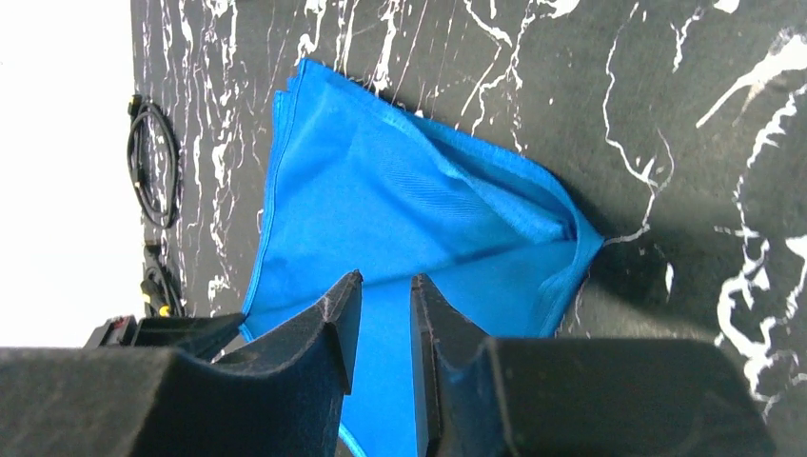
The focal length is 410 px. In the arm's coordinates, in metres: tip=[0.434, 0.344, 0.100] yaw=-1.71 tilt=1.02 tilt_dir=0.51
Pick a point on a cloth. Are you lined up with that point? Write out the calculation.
Cloth: at (402, 199)
Where the gripper would land, going straight down: (495, 253)
Error right in the picture ≈ -0.060 m
Error up in the picture ≈ 0.026 m
Picture right, in the arm's axes = (cos(yaw), sin(yaw)) = (cos(-1.71), sin(-1.71)) = (-0.139, -0.990)
Picture up, in the arm's axes = (-sin(yaw), cos(yaw)) = (0.990, -0.139)
Move = error right × picture right + error up × picture up = -0.060 × (-0.139, -0.990) + 0.026 × (0.990, -0.139) = (0.034, 0.056) m
Goal = tip + move = (0.434, 0.344) + (0.034, 0.056) = (0.468, 0.400) m
Distance to move = √(0.034² + 0.056²) = 0.066 m
Lined up (within 0.02 m)? 0.066 ≥ 0.02, so no
